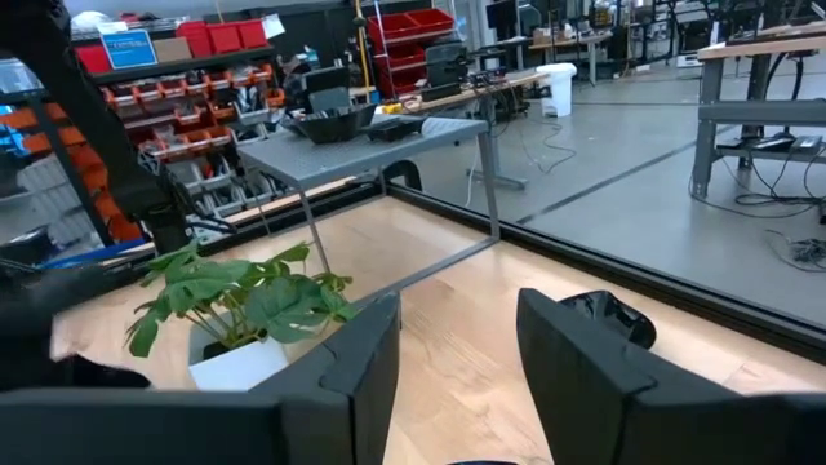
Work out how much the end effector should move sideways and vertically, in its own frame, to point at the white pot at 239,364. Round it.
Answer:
Left: 15 centimetres, then down: 15 centimetres
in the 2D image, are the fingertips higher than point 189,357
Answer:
Yes
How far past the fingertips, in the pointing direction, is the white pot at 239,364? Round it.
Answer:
Approximately 17 centimetres
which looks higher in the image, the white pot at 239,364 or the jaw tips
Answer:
The jaw tips
